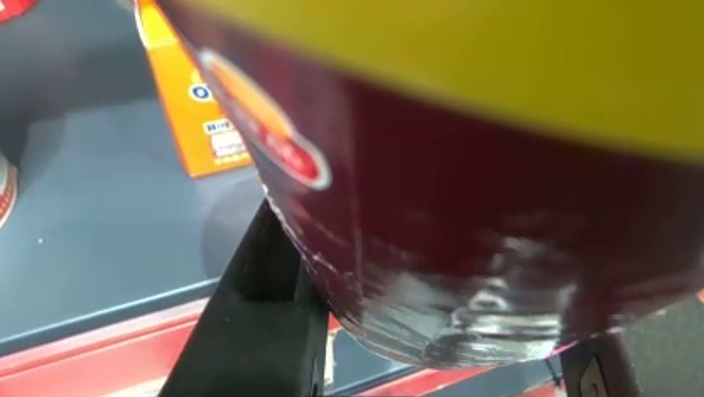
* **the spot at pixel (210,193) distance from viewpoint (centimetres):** 29.6
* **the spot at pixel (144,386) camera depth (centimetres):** 27.7
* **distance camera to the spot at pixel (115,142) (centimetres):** 30.8
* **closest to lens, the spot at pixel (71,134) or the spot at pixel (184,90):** spot at pixel (184,90)
